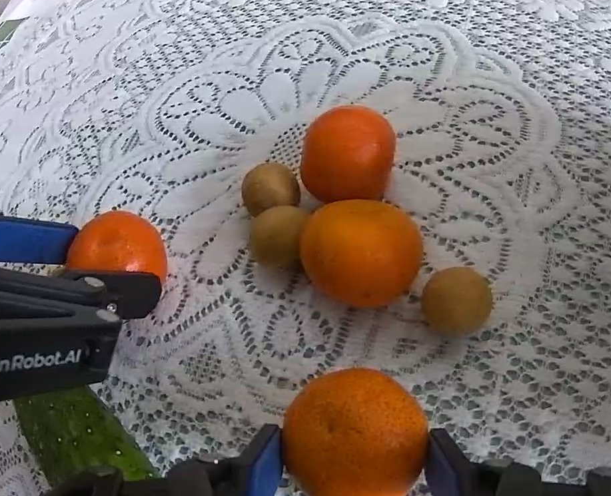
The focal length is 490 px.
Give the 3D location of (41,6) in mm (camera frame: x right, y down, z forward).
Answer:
(-330, -310, 506)

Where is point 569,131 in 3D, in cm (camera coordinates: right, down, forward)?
(12.7, -6.2, 21.8)

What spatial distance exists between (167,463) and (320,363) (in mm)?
74

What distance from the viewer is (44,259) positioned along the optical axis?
19.9cm

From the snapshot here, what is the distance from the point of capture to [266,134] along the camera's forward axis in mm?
257

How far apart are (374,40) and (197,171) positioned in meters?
0.131

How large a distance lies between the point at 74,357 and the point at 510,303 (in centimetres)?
15.3

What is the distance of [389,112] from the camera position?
0.249 m

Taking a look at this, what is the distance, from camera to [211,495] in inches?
3.16

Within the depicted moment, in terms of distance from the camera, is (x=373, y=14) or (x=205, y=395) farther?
(x=373, y=14)

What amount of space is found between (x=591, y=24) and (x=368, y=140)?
19.8 centimetres

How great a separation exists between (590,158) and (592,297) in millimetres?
73

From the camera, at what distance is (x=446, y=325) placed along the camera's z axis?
170 mm

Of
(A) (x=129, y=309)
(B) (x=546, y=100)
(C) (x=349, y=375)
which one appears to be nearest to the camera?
(C) (x=349, y=375)

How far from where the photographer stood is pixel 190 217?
0.243 m

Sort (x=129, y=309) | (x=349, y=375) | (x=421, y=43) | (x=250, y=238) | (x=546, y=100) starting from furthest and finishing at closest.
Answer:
1. (x=421, y=43)
2. (x=546, y=100)
3. (x=250, y=238)
4. (x=129, y=309)
5. (x=349, y=375)

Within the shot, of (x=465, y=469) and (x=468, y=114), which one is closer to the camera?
(x=465, y=469)

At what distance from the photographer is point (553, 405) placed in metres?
0.156

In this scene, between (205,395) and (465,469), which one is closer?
(465,469)

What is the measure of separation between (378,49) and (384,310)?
16.8cm

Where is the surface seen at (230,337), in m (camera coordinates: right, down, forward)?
(-0.031, 0.036, 0.203)

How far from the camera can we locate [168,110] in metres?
0.294

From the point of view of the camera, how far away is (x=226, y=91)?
0.292 metres
